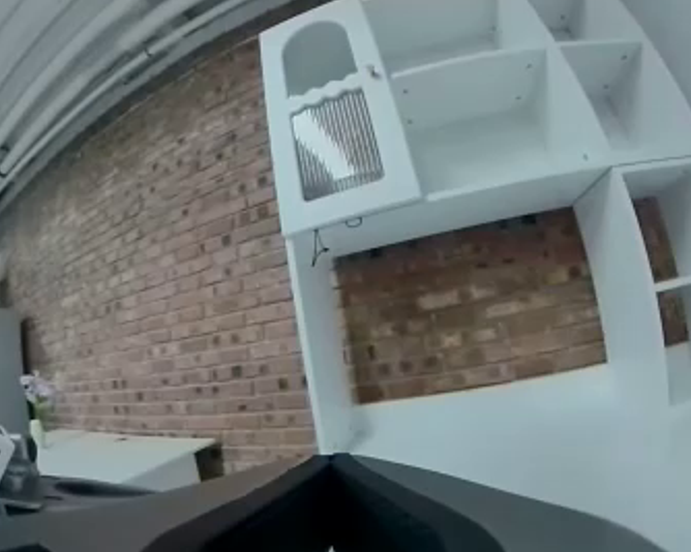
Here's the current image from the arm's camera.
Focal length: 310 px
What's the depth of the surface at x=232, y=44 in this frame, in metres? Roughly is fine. ~1.24m
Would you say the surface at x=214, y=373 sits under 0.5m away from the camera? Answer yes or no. no
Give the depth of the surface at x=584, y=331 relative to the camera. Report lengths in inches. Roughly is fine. ~29in
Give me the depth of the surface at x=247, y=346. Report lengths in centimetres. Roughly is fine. ~101cm
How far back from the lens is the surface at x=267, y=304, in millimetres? ~1004mm
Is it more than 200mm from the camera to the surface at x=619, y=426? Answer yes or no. yes
